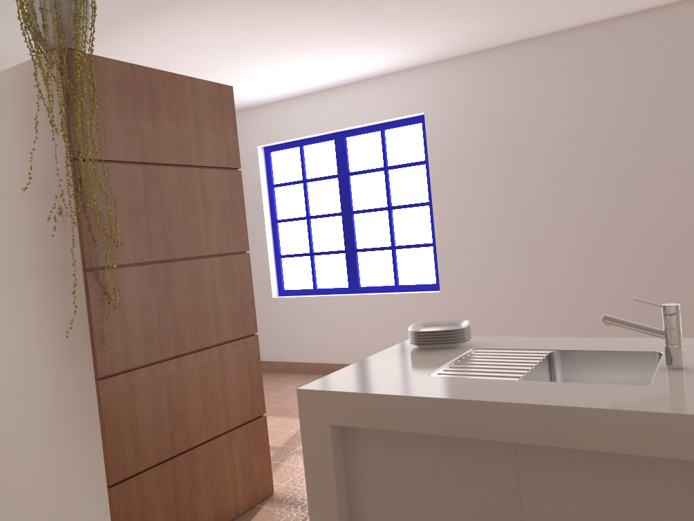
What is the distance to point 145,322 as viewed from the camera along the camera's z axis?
2.43m

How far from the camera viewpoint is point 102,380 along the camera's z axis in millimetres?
2249

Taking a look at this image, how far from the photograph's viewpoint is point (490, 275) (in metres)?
4.67

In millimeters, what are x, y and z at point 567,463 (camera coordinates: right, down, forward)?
(525, 483, 1463)

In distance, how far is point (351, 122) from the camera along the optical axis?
5198 millimetres

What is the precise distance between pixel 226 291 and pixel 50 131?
1.00 metres

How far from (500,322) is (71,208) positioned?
3.33 metres

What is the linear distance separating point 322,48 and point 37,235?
243cm

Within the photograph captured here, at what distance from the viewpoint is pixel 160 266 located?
8.23 feet

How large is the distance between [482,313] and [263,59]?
8.10 feet

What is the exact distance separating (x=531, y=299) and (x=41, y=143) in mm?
3434

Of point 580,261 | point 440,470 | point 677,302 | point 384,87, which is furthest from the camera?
point 384,87

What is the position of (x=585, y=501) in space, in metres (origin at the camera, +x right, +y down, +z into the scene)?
(0.56, 0.57, 1.45)

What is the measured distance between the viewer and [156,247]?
2.50 meters

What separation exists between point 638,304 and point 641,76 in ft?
4.96

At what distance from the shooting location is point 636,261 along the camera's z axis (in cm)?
413

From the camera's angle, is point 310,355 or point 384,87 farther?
point 310,355

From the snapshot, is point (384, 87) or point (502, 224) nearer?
point (502, 224)

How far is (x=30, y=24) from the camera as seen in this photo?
7.15 ft

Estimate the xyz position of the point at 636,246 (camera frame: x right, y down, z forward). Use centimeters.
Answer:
(195, -9, 412)

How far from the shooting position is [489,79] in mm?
4549

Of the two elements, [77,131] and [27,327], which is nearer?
[77,131]

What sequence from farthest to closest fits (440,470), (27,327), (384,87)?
(384,87) → (27,327) → (440,470)
